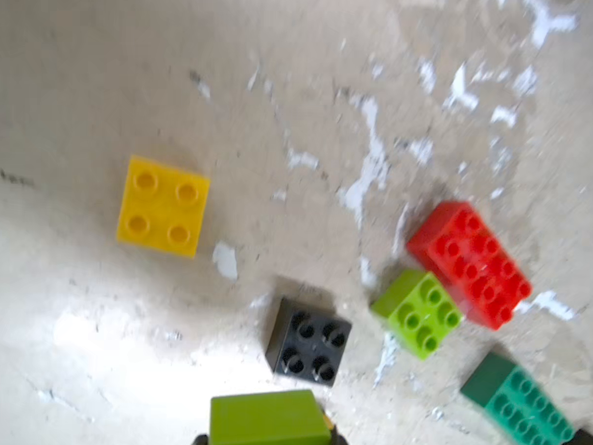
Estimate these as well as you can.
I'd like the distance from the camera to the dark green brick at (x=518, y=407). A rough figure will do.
About 7 inches.
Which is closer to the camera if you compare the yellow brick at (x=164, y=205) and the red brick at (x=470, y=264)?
That would be the yellow brick.
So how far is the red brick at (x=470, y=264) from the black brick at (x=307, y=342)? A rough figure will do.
Roughly 4 inches.
